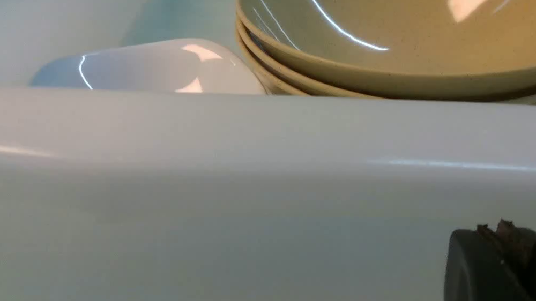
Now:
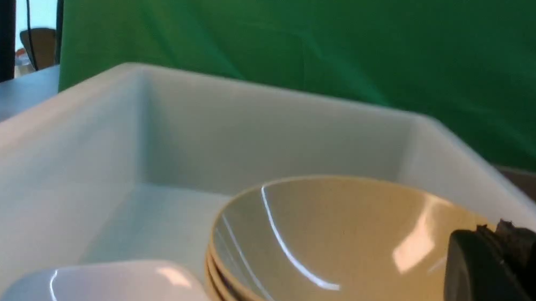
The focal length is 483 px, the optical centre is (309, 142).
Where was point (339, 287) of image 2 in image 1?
[386, 52]
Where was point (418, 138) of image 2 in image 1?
out of view
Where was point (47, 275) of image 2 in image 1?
[75, 60]
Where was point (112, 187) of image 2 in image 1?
out of view
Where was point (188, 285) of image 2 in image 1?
[220, 57]
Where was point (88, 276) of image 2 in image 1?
[117, 58]
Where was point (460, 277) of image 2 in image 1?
on the gripper
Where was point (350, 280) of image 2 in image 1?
[398, 44]
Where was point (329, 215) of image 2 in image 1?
out of view
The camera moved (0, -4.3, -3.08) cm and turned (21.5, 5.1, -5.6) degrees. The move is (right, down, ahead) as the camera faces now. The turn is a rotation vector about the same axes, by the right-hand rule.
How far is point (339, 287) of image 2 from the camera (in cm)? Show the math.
Same point in image 1: (386, 52)
Lens distortion: small
With the camera's turn undone = (386, 52) rotated by (-21.5, -5.1, 5.6) degrees = (342, 241)
Shift in y = 241 - 287 = -46 px
Pixels from centre = 241 - 142 = 99 px
Depth = (focal length * move down - pixels from centre * move ahead) / shift = (483 * (-4.3) - 99 * (-3.08)) / (-46) = (-2076.9 - (-304.92)) / (-46) = -1771.98 / (-46) = 38.5 cm
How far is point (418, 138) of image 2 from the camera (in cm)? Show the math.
Same point in image 1: out of view, so can't triangulate
Depth ≈ 60.7 cm
